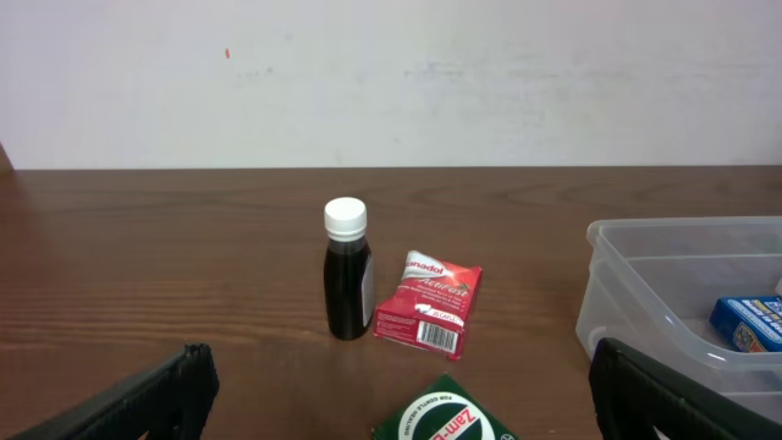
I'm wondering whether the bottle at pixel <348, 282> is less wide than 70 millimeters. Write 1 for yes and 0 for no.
1
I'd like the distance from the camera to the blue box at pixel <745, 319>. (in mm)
It's about 304 millimeters away.
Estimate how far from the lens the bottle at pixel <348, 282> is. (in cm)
It's about 29.1 centimeters away.
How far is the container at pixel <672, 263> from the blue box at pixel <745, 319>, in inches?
2.6 inches
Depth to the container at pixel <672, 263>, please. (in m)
0.317 meters or so.
